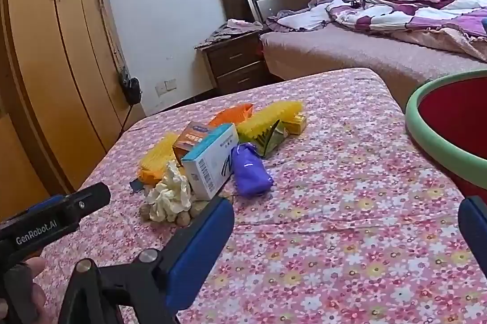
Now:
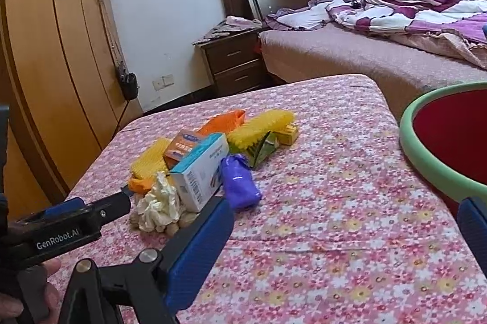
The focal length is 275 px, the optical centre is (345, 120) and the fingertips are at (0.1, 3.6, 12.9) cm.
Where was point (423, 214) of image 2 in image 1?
[433, 192]
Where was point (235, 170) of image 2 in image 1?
[246, 158]
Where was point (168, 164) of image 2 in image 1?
[178, 155]
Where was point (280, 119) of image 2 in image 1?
[289, 108]
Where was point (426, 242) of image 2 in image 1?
[438, 217]
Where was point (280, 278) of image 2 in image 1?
[294, 259]
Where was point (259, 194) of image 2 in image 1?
[271, 180]
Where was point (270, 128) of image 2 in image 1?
[279, 117]
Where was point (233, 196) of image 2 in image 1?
[245, 182]
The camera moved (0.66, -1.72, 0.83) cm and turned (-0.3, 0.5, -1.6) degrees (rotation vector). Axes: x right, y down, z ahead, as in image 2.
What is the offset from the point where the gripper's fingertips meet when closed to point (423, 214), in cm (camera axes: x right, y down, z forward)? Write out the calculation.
In image 1: (433, 192)
Lens distortion: too large to triangulate
Depth ≈ 21.7 cm
Right of the camera ≈ 6.7 cm
Down from the camera ≈ 8.0 cm
Offset = (right, down, depth) - fingertips = (6.7, 8.0, 21.7) - (0.1, 3.6, 12.9) = (6.6, 4.4, 8.8) cm
Would closing now pinch that exact spot? no
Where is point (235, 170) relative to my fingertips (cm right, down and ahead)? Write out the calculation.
In image 1: (246, 158)
Lens distortion: too large to triangulate
Depth ≈ 27.2 cm
Right of the camera ≈ -11.6 cm
Down from the camera ≈ 5.3 cm
Offset = (right, down, depth) - fingertips = (-11.6, 5.3, 27.2) - (0.1, 3.6, 12.9) = (-11.7, 1.7, 14.3) cm
Would closing now pinch that exact spot? no
